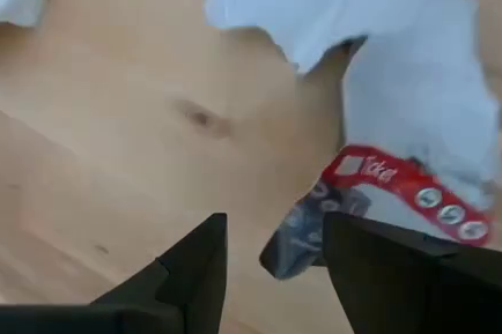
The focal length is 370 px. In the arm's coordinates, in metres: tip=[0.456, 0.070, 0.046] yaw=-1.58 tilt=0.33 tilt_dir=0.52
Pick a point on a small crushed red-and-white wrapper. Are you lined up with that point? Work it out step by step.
Small crushed red-and-white wrapper: pixel (376, 201)
Going straight down, the gripper lands at: (278, 217)
Offset right in the picture: about 0.034 m
Offset up in the picture: about 0.002 m
Picture right, in the arm's axes = (cos(yaw), sin(yaw)) = (cos(-1.58), sin(-1.58)) = (-0.009, -1.000)
Picture up, in the arm's axes = (-sin(yaw), cos(yaw)) = (1.000, -0.009)
Move = offset right * picture right + offset up * picture up = 0.034 * (-0.009, -1.000) + 0.002 * (1.000, -0.009) = (0.002, -0.034) m
New position = tip + move = (0.456, 0.070) + (0.002, -0.034) = (0.458, 0.036) m
Distance to move = sqrt(0.002^2 + (-0.034)^2) = 0.034 m
Lined up (within 0.02 m)? 0.034 >= 0.02, so no
